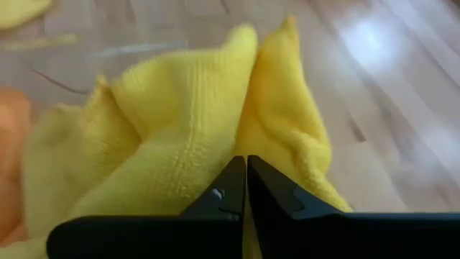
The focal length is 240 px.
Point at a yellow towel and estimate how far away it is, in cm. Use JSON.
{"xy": [146, 178], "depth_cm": 8.4}
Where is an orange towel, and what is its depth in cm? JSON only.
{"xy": [15, 104], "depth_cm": 17.3}
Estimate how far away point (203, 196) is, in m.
0.07
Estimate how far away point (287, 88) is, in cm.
10.3
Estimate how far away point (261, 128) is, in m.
0.11
